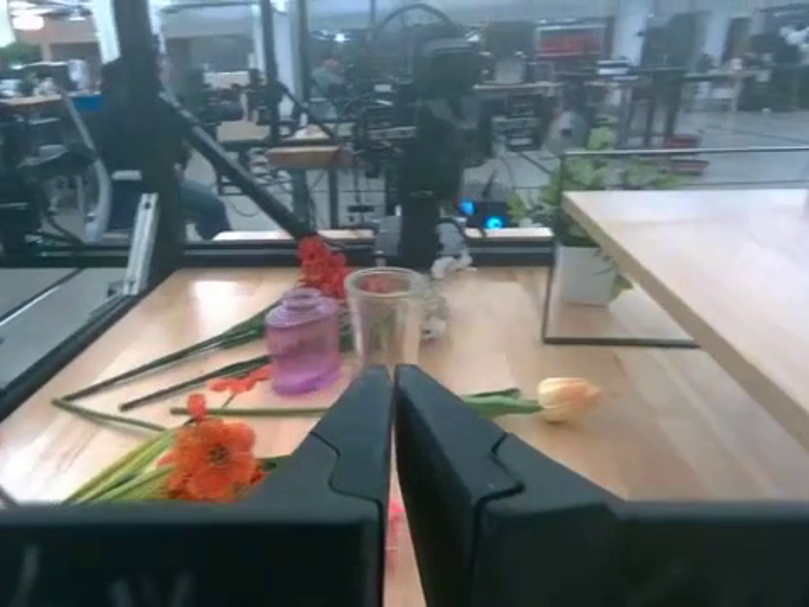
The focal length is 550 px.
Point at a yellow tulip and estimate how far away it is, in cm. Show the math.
Position in the image: (570, 395)
Edges: (538, 400), (599, 400)
Apparent size = 599 − 538 = 61 px
Physical size ≈ 4.2 cm
Distance = focal length × physical size / apparent size = 550 × 4.2 / 61 = 37.9 cm
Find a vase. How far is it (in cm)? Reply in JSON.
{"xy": [585, 277], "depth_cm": 57.3}
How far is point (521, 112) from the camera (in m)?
0.56
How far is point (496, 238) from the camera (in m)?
0.77
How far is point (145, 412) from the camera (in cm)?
44.4
